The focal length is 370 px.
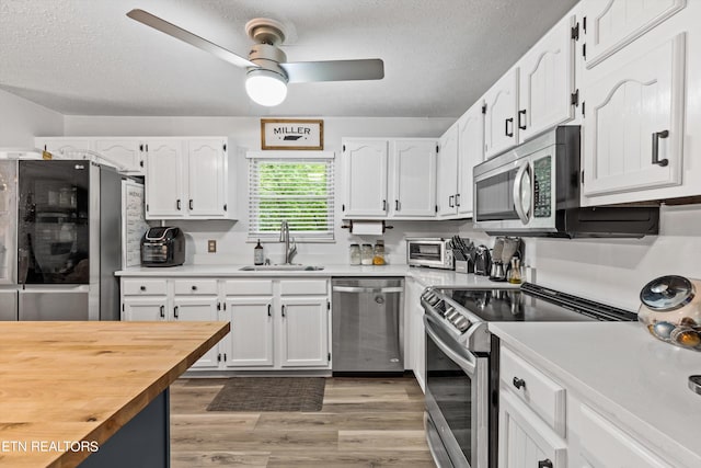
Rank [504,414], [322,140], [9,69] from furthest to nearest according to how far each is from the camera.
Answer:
1. [322,140]
2. [9,69]
3. [504,414]

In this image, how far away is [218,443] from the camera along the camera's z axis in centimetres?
220

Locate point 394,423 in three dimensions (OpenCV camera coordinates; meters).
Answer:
(0.29, 1.23, 2.40)

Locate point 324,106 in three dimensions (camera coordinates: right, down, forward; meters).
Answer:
(-0.24, -1.18, 3.42)

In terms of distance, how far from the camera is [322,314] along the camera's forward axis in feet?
10.3

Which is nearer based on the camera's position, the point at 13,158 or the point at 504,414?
the point at 504,414

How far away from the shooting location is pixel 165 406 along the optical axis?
48.3 inches

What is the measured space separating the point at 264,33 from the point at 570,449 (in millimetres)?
2244

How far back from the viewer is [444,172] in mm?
3227

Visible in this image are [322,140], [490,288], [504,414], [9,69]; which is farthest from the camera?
[322,140]

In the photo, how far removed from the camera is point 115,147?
3.40 m

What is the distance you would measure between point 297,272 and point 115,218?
156 centimetres

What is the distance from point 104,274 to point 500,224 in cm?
293

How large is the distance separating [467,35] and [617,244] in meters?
1.44

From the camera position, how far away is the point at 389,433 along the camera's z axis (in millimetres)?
2293

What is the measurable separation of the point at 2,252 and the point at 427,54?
3358 mm

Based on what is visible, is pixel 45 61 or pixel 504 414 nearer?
pixel 504 414

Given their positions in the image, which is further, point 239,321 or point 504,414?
point 239,321

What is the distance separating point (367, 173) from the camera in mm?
3451

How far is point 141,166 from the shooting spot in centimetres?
342

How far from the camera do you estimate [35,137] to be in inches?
133

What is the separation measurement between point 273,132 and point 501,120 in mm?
2363

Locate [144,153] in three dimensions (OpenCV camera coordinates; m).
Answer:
(-1.91, -0.74, 3.41)
